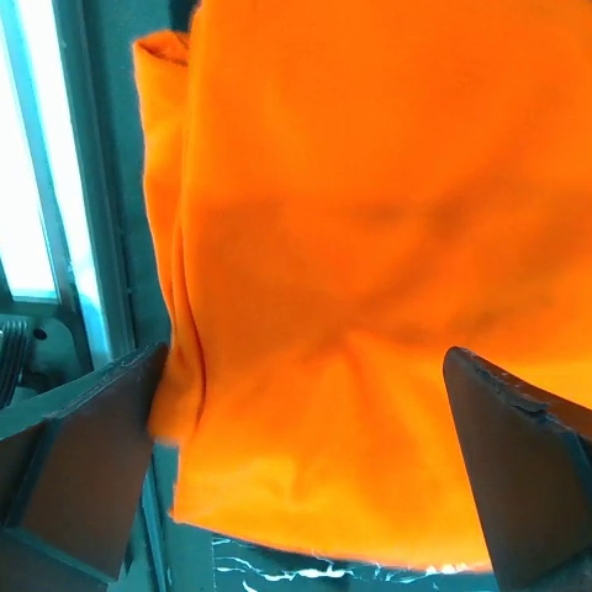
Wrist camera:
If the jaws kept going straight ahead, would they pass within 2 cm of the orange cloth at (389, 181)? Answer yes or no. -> no
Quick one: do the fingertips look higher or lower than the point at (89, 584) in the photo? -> higher
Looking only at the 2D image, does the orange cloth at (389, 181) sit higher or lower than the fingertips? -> higher
